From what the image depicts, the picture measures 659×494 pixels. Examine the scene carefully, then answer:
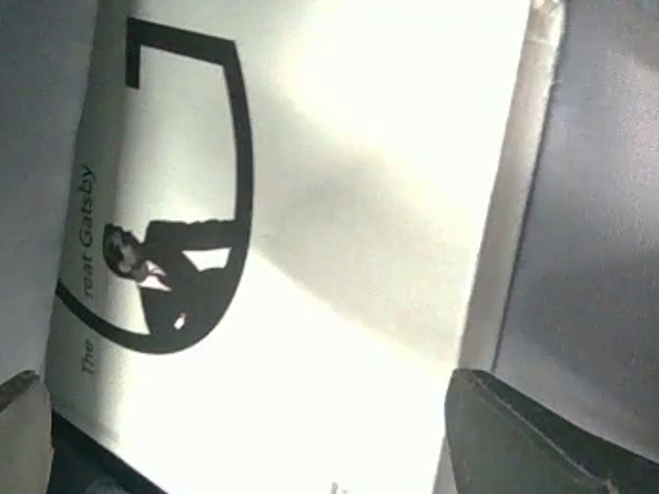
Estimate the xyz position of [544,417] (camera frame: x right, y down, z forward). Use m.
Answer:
(0.029, 0.023, 0.115)

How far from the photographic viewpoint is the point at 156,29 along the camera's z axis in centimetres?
18.2

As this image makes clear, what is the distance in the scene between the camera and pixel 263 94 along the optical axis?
0.17m

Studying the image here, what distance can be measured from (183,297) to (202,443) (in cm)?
3.8

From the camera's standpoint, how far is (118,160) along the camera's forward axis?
0.20 metres

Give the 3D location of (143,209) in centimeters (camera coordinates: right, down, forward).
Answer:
(-4.5, -0.9, 19.7)

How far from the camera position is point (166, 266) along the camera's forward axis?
19.6 centimetres

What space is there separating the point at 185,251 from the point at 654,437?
0.11 m

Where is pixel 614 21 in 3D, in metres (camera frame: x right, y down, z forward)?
(0.047, -0.038, 0.144)

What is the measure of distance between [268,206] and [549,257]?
0.06 meters

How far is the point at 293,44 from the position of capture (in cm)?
16.2

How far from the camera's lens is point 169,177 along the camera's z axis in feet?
0.62

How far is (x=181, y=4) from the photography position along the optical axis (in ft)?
0.58

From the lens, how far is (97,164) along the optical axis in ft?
0.67

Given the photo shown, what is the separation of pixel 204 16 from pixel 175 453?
4.26 inches

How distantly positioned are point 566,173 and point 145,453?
13.1 cm

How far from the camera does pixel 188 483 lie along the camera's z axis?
0.681ft

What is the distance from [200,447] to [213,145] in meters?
0.08
